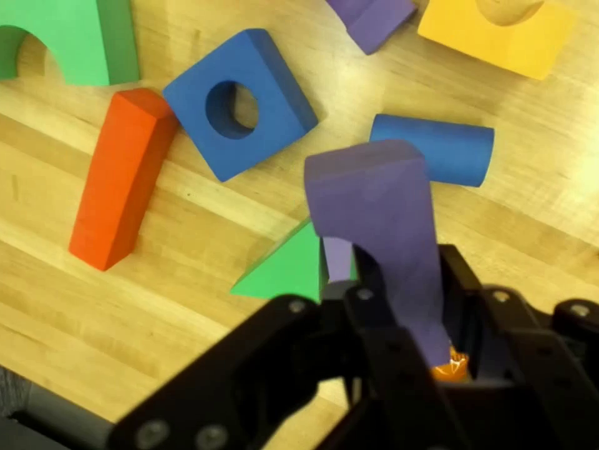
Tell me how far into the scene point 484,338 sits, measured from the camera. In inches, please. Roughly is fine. Approximately 5 inches.
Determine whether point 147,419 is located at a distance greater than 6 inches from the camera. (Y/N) N.
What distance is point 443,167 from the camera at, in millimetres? Approximately 281 millimetres.
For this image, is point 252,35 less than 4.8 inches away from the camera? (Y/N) N.
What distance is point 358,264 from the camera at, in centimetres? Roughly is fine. Approximately 15 centimetres.
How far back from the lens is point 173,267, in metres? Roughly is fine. Approximately 0.42 metres.
